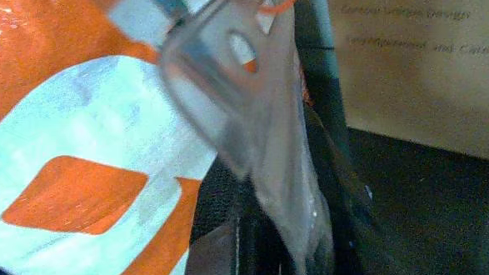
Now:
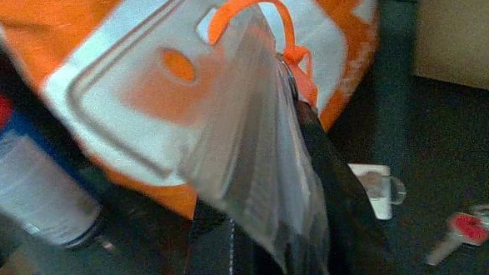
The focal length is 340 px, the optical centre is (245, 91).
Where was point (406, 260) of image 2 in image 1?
out of view
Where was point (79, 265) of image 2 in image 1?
out of view
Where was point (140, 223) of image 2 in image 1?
out of view
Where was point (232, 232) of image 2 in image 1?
on the gripper
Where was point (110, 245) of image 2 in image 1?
out of view
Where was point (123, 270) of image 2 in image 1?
out of view
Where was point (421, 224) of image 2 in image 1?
out of view
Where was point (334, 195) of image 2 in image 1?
on the gripper
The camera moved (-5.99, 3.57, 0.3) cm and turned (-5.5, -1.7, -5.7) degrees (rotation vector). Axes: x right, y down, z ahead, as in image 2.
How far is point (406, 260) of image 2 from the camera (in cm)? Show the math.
Match in image 1: out of view, so can't triangulate
Depth ≈ 25.0 cm
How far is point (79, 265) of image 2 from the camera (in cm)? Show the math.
Match in image 1: out of view, so can't triangulate
Depth ≈ 31.7 cm
